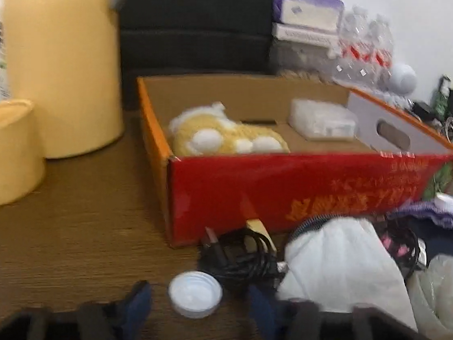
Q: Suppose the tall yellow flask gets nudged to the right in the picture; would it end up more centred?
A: Yes
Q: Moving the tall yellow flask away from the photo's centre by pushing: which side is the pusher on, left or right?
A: Right
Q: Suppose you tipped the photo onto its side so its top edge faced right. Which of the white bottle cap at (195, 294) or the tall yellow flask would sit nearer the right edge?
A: The tall yellow flask
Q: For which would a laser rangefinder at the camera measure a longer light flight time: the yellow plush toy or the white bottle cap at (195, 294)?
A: The yellow plush toy
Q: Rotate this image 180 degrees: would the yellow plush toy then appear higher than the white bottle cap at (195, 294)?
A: No
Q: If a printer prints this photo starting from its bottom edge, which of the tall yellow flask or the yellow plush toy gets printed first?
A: The yellow plush toy
